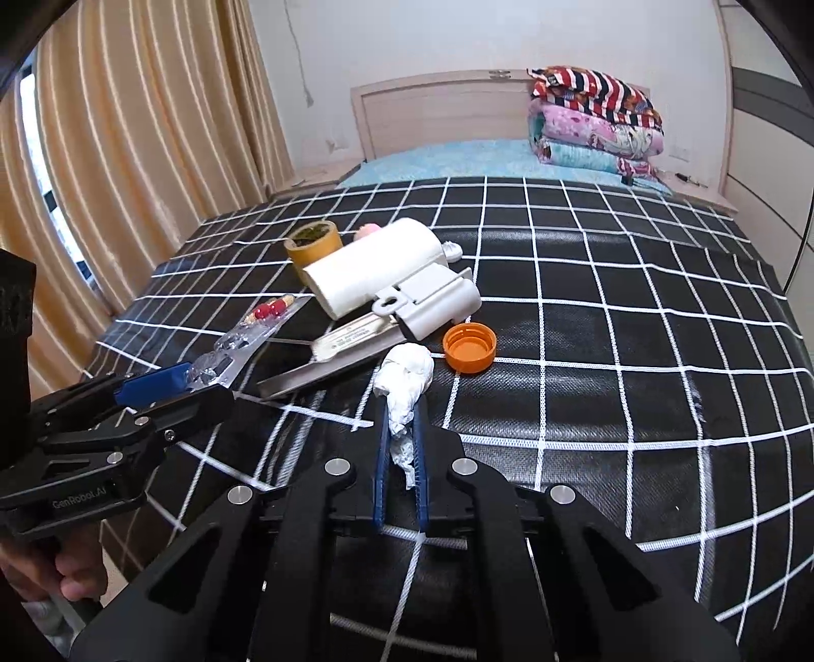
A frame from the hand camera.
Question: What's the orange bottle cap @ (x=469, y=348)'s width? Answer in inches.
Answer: 1.2 inches.

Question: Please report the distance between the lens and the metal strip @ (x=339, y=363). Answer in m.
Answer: 0.183 metres.

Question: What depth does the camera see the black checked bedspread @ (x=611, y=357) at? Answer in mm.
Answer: 155 millimetres.

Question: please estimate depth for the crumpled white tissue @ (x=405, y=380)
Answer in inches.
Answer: 5.1 inches.

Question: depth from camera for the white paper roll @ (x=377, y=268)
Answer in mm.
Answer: 217 millimetres.

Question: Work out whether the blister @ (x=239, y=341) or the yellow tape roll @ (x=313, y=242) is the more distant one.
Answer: The yellow tape roll.

